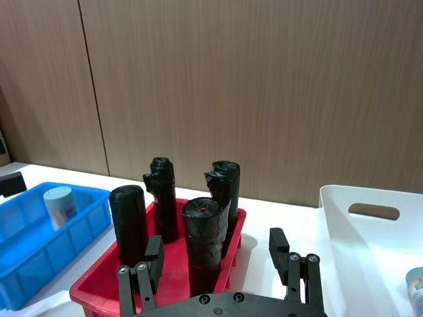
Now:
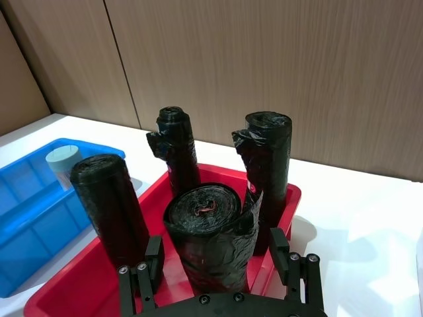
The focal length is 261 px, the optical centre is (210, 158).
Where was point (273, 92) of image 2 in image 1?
[222, 149]
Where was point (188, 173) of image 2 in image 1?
[170, 203]
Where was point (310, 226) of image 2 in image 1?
[252, 238]
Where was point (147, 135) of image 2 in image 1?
[143, 176]
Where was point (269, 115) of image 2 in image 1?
[226, 162]
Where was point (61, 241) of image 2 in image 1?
[61, 263]
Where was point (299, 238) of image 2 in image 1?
[246, 246]
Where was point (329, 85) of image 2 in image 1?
[259, 145]
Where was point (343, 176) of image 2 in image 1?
[272, 207]
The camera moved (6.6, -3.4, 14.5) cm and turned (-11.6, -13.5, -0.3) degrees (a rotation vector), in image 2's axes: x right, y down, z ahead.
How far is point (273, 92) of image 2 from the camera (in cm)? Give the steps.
In image 1: (222, 149)
Lens distortion: small
With the camera's turn undone = (222, 149) rotated by (11.6, 13.5, 0.3) degrees = (287, 93)
Shift in x = 287 - 273 = 14 px
Pixels from centre = 287 - 210 = 77 px
Depth = (focal length × move right - pixels from centre × move ahead) / shift = (261 × 6.6 - 77 × 14.5) / 14 = (1722.6 - 1116.5) / 14 = 606.1 / 14 = 43.3 cm
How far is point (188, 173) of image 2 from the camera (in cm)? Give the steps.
In image 1: (170, 203)
Lens distortion: small
With the camera's turn undone = (170, 203) rotated by (11.6, 13.5, 0.3) degrees = (232, 149)
Shift in x = 232 - 188 = 44 px
Pixels from centre = 232 - 210 = 22 px
Depth = (focal length × move right - pixels from centre × move ahead) / shift = (261 × 6.6 - 22 × 14.5) / 44 = (1722.6 - 319) / 44 = 1403.6 / 44 = 31.9 cm
